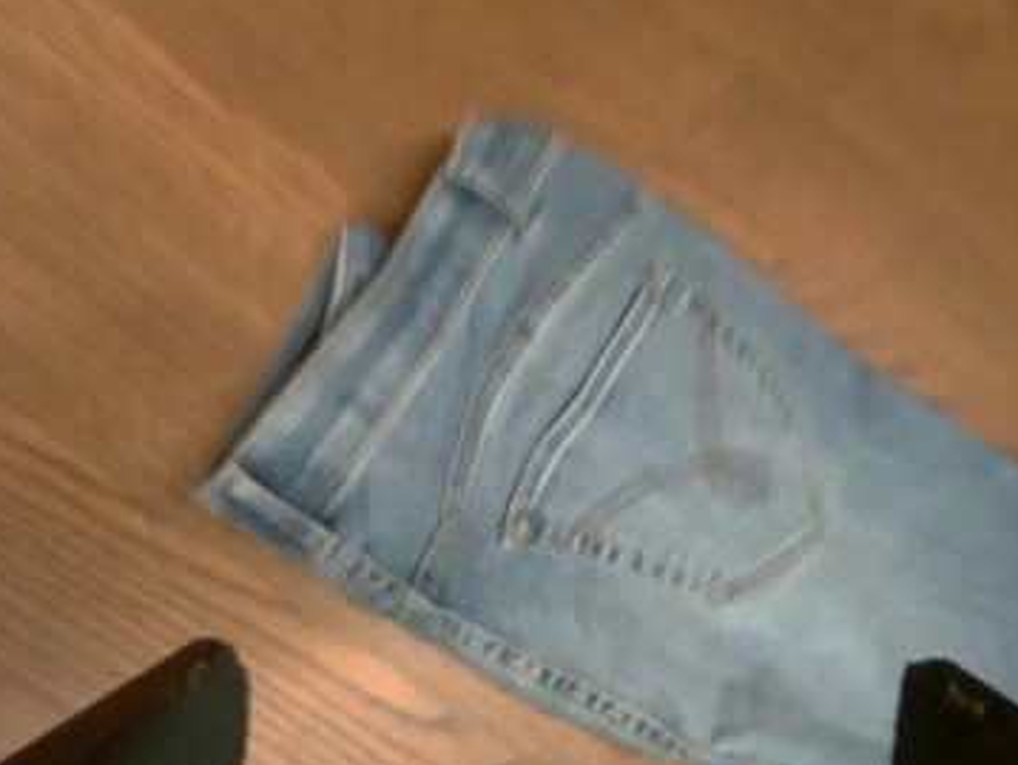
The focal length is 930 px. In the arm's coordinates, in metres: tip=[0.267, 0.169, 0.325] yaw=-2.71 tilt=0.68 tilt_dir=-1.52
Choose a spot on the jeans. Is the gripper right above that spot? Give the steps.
Jeans: at (570, 450)
Spot straight below the gripper: (357, 554)
Offset right in the image ≈ 0.099 m
Offset up in the image ≈ 0.049 m
Image right, in the arm's axes = (cos(yaw), sin(yaw)) = (cos(-2.71), sin(-2.71)) = (-0.908, -0.418)
Image up, in the arm's axes = (-sin(yaw), cos(yaw)) = (0.418, -0.908)
Move = offset right × image right + offset up × image up = 0.099 × (-0.908, -0.418) + 0.049 × (0.418, -0.908) = (-0.069, -0.086) m
New position = tip + move = (0.267, 0.169) + (-0.069, -0.086) = (0.198, 0.083) m
Length of the move = √((-0.069)² + (-0.086)²) = 0.110 m
Lined up (within 0.02 m)? 0.110 ≥ 0.02, so no
